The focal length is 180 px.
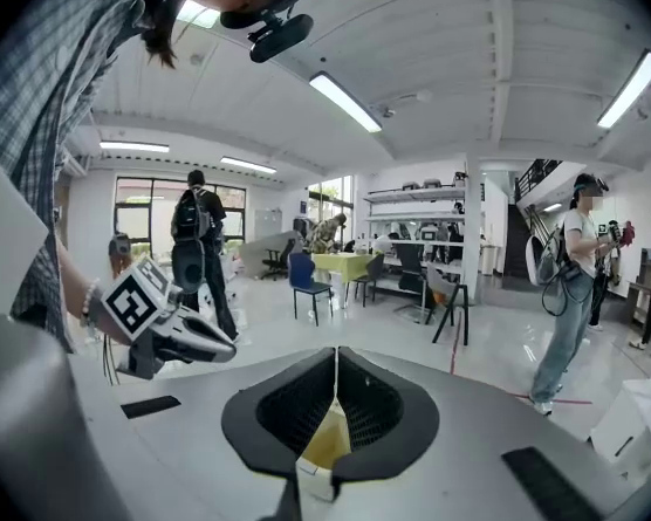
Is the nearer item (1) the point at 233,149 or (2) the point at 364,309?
(2) the point at 364,309

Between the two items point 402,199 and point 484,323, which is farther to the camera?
point 402,199

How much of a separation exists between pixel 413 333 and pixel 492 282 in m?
2.56

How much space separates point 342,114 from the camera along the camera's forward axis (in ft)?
7.13

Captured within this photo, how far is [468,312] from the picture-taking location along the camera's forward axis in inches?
83.32

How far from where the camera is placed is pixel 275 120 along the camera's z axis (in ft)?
7.63

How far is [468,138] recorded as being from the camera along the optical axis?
6.999 ft

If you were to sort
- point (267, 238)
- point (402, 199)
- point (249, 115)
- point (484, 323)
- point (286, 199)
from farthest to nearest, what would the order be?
point (286, 199) > point (267, 238) > point (402, 199) > point (249, 115) > point (484, 323)

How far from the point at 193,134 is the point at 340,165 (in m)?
3.19

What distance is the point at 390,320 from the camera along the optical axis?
6.873 ft

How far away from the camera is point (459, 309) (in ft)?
7.41

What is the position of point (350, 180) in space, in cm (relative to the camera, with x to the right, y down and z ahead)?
(79.5, -256.9, 539.0)

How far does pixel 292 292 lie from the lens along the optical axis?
3315 millimetres

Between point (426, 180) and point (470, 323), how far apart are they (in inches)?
91.16

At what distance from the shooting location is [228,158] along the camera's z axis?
2907 millimetres

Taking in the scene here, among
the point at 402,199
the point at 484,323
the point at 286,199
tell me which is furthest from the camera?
the point at 286,199

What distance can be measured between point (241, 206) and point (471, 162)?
575.3 cm

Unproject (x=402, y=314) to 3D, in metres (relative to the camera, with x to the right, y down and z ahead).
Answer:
(1.043, 0.737, 2.232)

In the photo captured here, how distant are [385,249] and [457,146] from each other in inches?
95.32

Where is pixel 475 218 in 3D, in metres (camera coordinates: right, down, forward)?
(2.306, -0.664, 2.176)

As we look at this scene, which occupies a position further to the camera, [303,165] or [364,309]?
[303,165]

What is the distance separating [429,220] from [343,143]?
2.14 meters

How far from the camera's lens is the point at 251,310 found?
7.813ft
